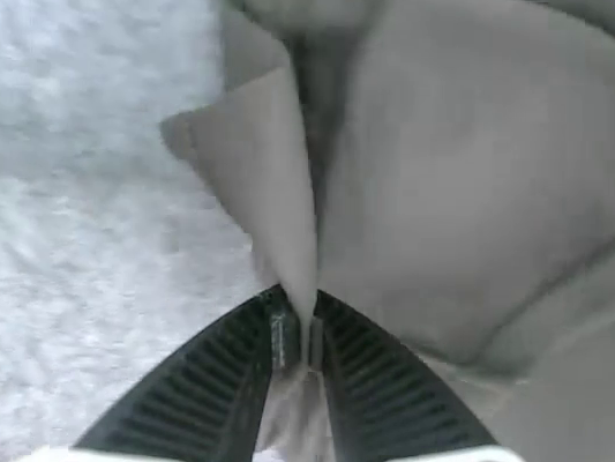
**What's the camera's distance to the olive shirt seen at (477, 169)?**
Maybe 13.7 centimeters.

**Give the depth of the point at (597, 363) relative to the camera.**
The point at (597, 363) sits about 16.4 centimeters away.

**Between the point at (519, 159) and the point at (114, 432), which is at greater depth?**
The point at (519, 159) is deeper.

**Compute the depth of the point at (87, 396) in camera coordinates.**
19.6 centimeters from the camera.

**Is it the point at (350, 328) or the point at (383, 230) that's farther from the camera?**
The point at (383, 230) lies farther out.

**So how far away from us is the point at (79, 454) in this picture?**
Close to 7.6 centimeters.

